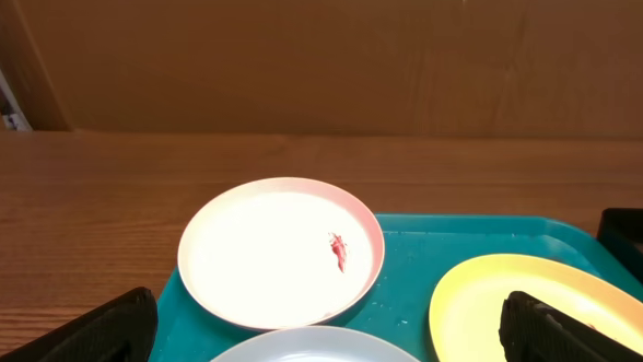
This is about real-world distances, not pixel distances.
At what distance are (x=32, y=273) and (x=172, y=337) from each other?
16.5 cm

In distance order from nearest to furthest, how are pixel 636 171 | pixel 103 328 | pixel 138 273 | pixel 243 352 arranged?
pixel 103 328, pixel 243 352, pixel 138 273, pixel 636 171

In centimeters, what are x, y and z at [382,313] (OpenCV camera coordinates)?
(5.0, 10.9, 29.0)

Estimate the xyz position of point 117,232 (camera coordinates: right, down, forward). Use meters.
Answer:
(-0.216, 0.055, 0.380)

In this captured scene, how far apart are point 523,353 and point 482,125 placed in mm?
588

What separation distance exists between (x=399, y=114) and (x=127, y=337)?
0.57m

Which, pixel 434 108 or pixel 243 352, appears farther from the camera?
pixel 434 108

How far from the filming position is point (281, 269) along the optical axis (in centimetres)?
32.4

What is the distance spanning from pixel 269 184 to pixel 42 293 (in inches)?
8.73

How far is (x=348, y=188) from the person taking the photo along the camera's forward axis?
1.509ft

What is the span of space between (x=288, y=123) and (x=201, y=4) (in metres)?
0.22

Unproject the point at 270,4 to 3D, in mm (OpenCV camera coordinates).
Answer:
(-74, -258, 519)

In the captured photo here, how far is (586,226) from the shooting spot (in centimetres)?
39.4

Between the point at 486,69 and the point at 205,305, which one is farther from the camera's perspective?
the point at 486,69

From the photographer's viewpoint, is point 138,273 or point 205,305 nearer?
point 205,305

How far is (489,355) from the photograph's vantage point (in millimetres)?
256

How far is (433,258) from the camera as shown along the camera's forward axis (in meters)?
0.35

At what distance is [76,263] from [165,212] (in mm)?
99

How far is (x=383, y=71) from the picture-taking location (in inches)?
22.14

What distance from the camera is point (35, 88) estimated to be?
2.058 ft

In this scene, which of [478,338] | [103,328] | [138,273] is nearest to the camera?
[103,328]

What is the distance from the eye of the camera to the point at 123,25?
0.55 metres

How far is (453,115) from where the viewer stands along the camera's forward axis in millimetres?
598
